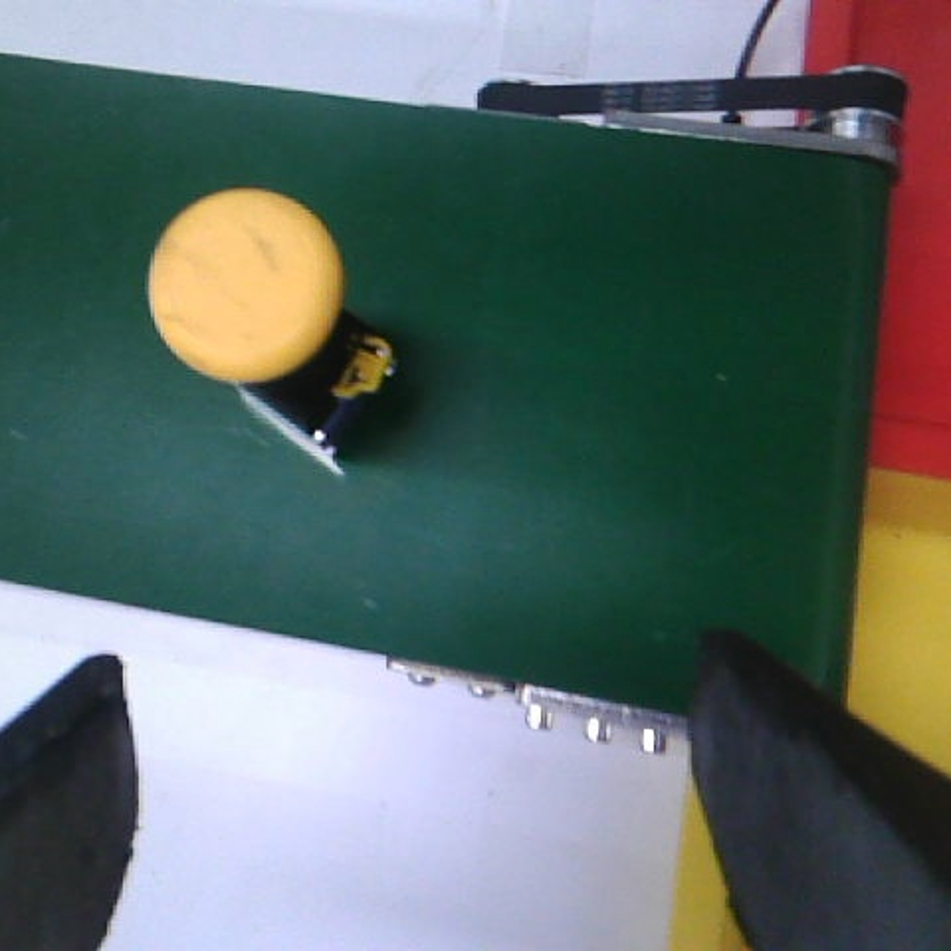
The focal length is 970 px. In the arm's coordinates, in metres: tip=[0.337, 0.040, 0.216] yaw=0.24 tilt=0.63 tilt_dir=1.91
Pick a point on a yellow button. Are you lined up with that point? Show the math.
Yellow button: pixel (246, 266)
Where the gripper would land, going straight down: (472, 721)
Offset right in the picture ≈ -0.032 m
Offset up in the picture ≈ 0.078 m
Picture right, in the arm's axes = (cos(yaw), sin(yaw)) = (cos(0.24), sin(0.24)) = (0.971, 0.238)
Picture up, in the arm's axes = (-sin(yaw), cos(yaw)) = (-0.238, 0.971)
Move = offset right × picture right + offset up × picture up = -0.032 × (0.971, 0.238) + 0.078 × (-0.238, 0.971) = (-0.050, 0.068) m
New position = tip + move = (0.337, 0.040) + (-0.050, 0.068) = (0.287, 0.108) m
Distance to move = √((-0.050)² + 0.068²) = 0.084 m
Lined up (within 0.02 m)? 0.084 ≥ 0.02, so no
